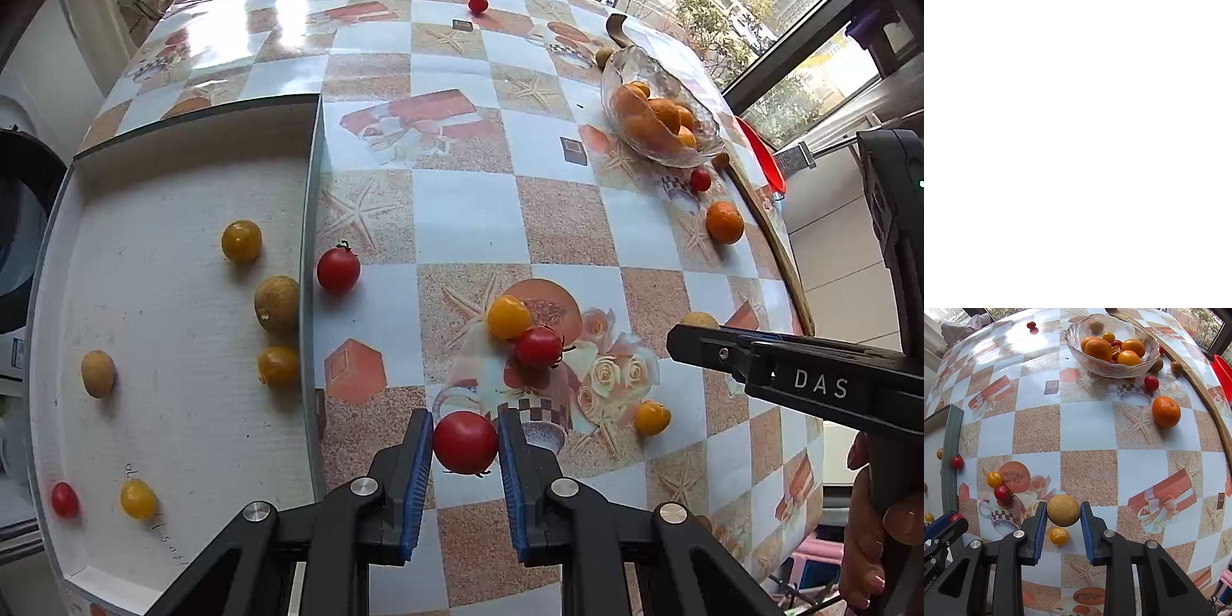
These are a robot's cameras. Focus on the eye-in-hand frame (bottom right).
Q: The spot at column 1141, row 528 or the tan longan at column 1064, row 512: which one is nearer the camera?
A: tan longan at column 1064, row 512
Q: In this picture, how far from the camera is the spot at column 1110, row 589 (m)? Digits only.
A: 0.038
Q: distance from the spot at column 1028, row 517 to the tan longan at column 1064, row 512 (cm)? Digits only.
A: 8.9
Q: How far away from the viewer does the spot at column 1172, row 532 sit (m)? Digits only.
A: 0.144
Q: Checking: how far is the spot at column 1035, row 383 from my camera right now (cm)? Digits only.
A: 18.7
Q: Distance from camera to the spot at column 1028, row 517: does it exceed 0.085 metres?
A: yes
